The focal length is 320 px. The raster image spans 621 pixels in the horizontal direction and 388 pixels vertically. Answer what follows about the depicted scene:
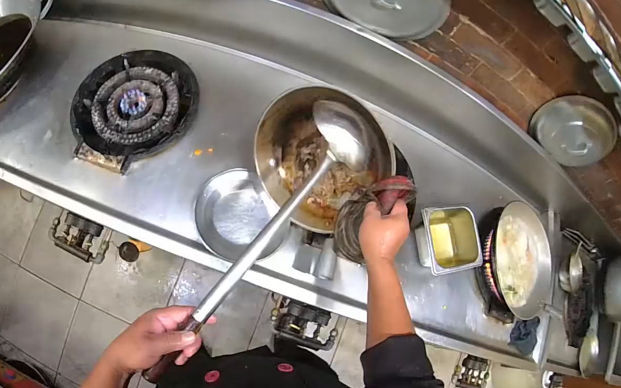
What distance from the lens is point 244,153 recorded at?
0.730 m

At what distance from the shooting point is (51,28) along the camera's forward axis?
27.89 inches

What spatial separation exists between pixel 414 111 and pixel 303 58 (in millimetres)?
337

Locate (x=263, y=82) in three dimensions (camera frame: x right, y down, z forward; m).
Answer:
(-0.114, -0.299, 0.813)

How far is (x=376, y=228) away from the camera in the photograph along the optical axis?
498mm

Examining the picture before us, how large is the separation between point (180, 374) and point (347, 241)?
427mm

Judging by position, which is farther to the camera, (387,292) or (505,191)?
(505,191)

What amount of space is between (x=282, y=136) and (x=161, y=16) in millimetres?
561

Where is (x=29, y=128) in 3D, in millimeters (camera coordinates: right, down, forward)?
(-714, -204, 591)

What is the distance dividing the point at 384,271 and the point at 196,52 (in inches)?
28.48

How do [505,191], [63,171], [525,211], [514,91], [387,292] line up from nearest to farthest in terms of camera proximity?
[387,292] → [63,171] → [514,91] → [525,211] → [505,191]

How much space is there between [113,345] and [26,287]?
136.0 centimetres

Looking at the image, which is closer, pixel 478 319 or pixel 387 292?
pixel 387 292

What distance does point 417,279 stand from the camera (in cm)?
77.2

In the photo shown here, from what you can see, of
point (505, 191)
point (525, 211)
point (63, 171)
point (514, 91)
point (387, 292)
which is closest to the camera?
point (387, 292)

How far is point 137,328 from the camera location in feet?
1.083

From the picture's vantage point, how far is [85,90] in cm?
65.9

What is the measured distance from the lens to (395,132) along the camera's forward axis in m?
0.844

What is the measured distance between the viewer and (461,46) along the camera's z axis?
0.710 m

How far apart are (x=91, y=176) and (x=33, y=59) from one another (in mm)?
500

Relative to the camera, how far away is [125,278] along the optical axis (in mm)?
1219

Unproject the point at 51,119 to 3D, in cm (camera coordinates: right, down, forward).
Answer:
(-64.8, -22.2, 61.4)
